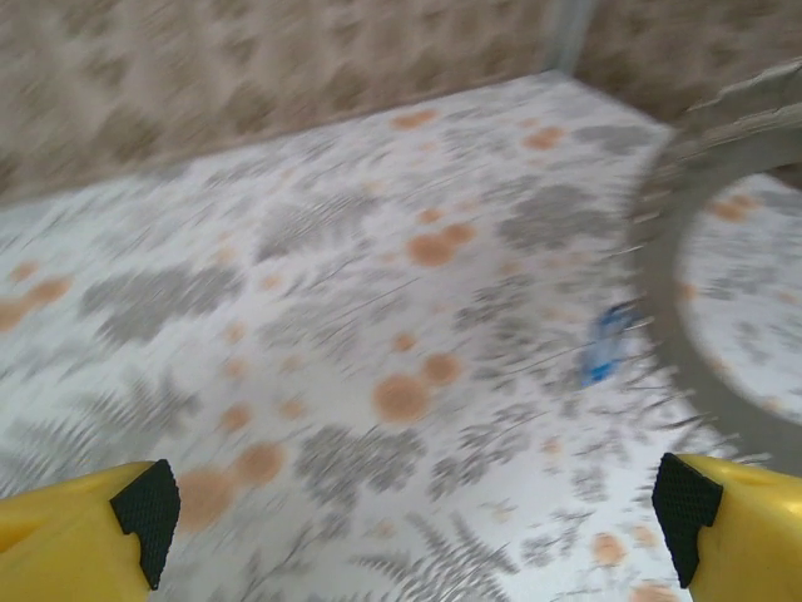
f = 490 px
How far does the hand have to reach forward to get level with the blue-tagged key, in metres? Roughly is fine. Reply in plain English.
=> I'd say 0.27m.
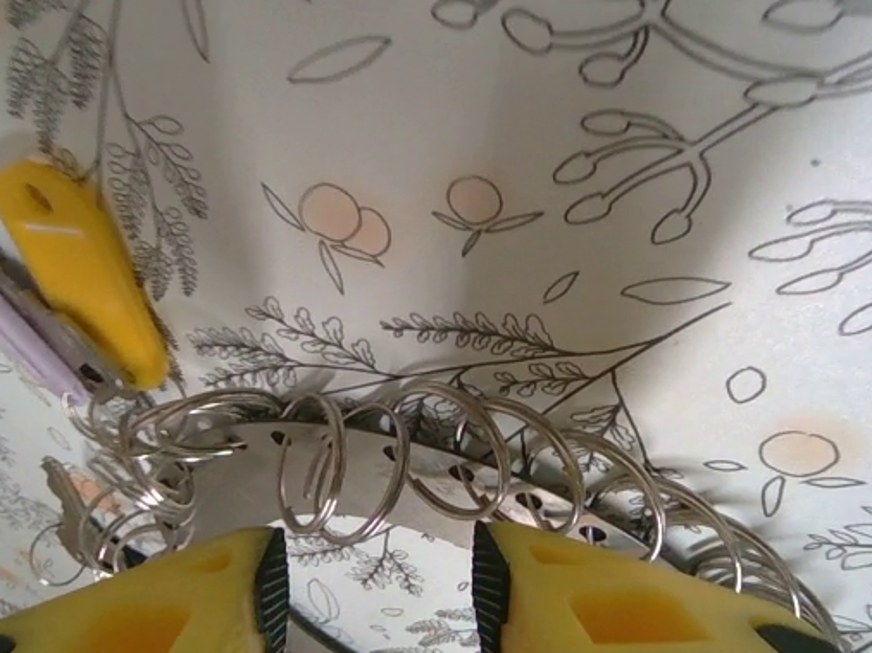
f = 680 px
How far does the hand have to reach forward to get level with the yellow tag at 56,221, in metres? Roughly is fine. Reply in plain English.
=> I'd say 0.03m.
